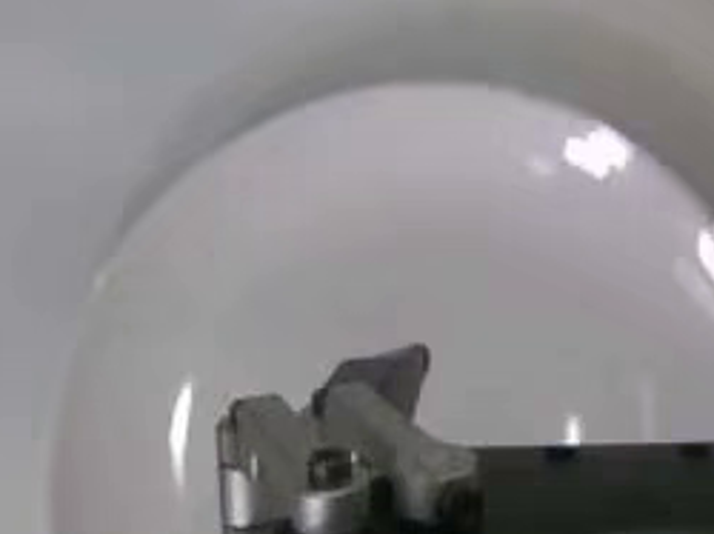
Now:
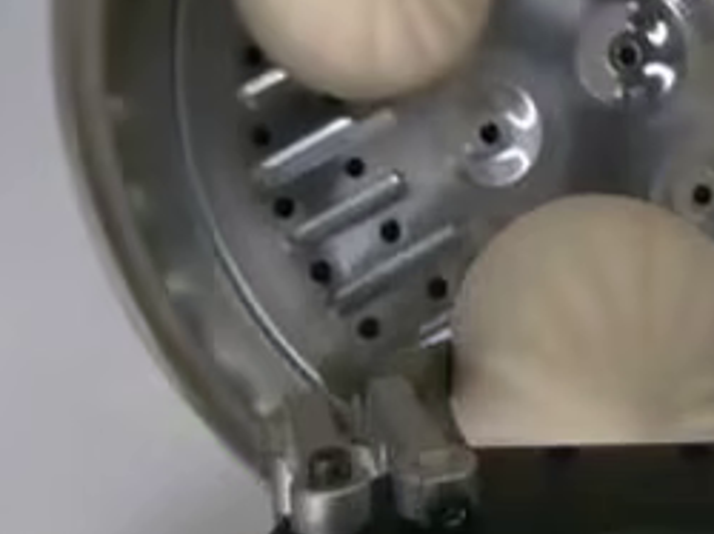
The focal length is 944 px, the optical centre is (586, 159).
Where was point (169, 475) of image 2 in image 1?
[332, 2]
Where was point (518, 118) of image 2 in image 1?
out of view
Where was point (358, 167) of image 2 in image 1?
out of view
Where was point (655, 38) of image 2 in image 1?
out of view
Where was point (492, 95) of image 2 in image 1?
out of view
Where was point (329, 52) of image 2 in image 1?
out of view
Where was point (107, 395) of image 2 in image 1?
out of view
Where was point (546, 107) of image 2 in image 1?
out of view
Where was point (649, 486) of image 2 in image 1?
on the gripper
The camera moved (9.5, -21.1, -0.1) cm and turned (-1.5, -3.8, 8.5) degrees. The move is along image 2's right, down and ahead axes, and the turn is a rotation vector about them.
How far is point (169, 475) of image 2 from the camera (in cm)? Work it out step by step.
Same point in image 1: (332, 2)
Lens distortion: small
Corrected for the turn = (332, 2) rotated by (1.5, 3.8, -8.5) degrees = (375, 14)
Shift in y = 14 − 475 = -461 px
Pixels from centre = 14 − 159 = -145 px
Depth = (focal length × move down − pixels from centre × move ahead) / shift = (944 × (-21.1) − (-145) × (-0.1)) / (-461) = (-19918.4 − 14.5) / (-461) = -19932.9 / (-461) = 43.2 cm
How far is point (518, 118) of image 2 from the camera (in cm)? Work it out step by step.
Same point in image 1: out of view, so can't triangulate
Depth by eye ≈ 30.1 cm
